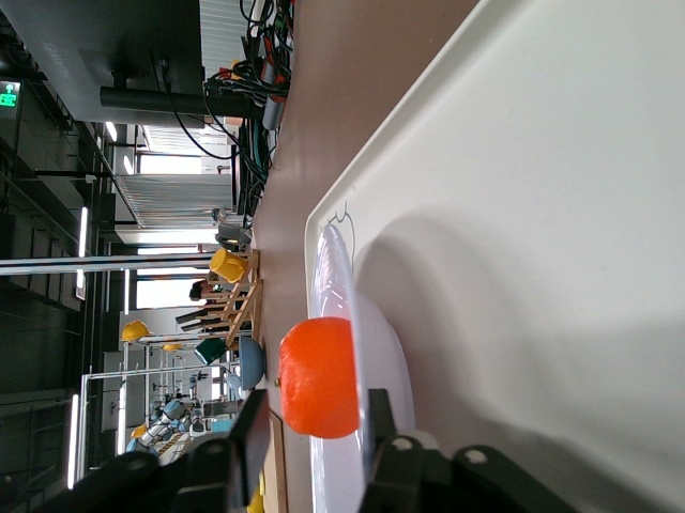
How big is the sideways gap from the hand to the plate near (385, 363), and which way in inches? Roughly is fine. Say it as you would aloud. right one inch
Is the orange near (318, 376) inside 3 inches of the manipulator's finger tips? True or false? true
